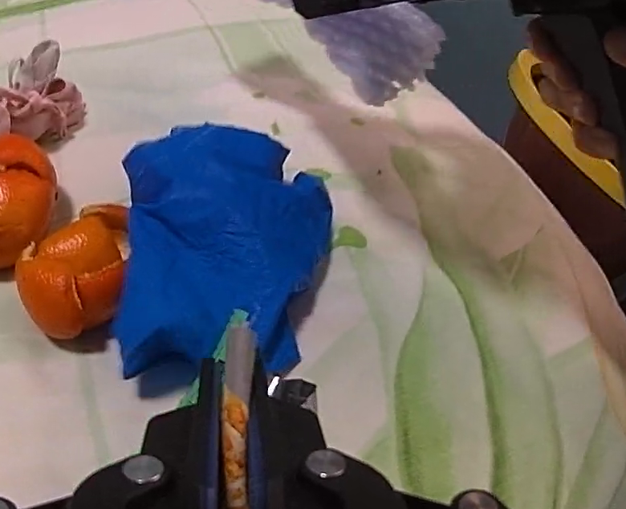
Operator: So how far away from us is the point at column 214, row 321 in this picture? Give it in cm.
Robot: I'd estimate 16.8 cm.
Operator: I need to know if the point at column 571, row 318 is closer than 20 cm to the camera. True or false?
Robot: false
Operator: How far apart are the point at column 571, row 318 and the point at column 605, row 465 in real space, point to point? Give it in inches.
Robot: I'd say 3.2 in.
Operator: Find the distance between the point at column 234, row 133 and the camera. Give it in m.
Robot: Around 0.209 m.
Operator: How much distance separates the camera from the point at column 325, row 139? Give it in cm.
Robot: Its depth is about 28.7 cm.
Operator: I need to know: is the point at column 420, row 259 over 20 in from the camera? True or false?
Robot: false
